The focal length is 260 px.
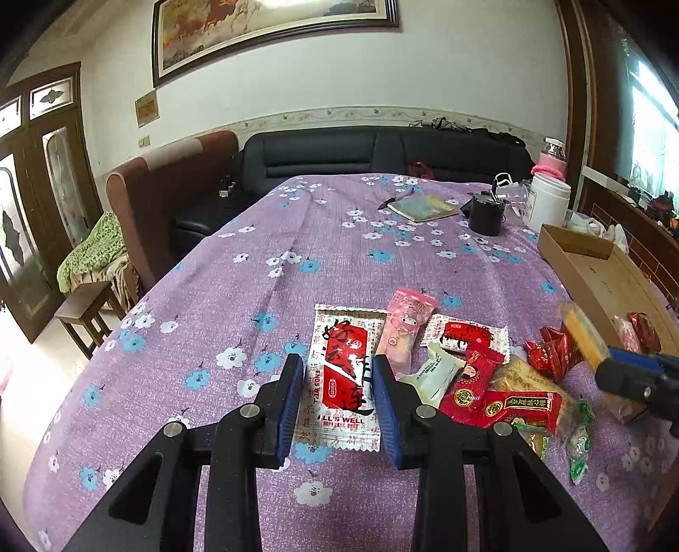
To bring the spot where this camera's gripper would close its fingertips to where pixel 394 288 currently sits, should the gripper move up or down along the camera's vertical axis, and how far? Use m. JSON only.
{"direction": "up", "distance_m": 0.038}

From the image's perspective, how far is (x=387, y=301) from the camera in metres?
0.250

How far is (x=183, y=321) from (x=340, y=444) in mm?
214

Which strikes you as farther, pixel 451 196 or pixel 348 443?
pixel 451 196

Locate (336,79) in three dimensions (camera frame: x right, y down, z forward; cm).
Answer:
(0.8, -131.4, 121.5)

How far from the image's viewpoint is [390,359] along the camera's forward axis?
7.18 inches

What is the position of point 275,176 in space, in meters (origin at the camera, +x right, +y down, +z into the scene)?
(-0.350, -0.681, 1.392)

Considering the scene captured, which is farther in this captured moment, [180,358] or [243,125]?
[243,125]

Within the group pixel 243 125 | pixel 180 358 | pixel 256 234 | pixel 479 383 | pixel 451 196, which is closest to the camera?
pixel 479 383

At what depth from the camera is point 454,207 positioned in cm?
43.1

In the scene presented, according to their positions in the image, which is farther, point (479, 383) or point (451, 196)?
point (451, 196)

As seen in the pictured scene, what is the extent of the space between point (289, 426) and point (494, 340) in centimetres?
18.4

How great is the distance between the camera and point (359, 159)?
1289 mm

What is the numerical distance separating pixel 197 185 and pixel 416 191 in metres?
1.233

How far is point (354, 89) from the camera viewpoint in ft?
4.077

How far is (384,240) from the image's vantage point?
1.136 ft

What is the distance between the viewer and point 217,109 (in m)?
1.402

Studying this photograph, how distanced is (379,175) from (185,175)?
1.093 meters

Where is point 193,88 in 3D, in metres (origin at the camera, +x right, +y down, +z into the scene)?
(-1.066, -1.530, 1.287)

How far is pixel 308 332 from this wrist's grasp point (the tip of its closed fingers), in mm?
96

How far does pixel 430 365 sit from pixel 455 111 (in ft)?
5.540

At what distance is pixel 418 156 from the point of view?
47.99 inches

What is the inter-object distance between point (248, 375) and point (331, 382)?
10.4 centimetres

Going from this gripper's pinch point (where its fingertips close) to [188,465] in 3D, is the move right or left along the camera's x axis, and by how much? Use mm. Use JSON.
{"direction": "left", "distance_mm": 43}

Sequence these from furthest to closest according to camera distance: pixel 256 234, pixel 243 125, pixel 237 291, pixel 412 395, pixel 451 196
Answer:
pixel 243 125
pixel 451 196
pixel 256 234
pixel 237 291
pixel 412 395

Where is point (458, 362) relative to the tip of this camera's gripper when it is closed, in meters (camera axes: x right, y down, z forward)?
(0.092, 0.018, 0.044)

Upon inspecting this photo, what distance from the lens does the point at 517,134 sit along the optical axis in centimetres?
114.5
